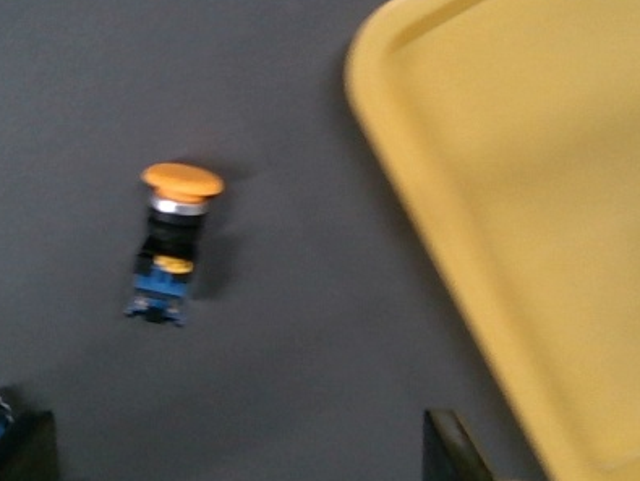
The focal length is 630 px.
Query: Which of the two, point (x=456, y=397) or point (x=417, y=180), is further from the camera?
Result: Point (x=456, y=397) is further away.
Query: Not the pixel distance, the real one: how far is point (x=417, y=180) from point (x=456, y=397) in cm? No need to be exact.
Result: roughly 15 cm
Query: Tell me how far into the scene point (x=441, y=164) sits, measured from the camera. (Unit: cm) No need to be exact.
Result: Approximately 33 cm.
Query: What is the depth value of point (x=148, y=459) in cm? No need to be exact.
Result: The camera is 38 cm from point (x=148, y=459).
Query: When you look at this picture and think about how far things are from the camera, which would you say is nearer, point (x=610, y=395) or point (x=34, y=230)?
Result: The closer one is point (x=34, y=230).
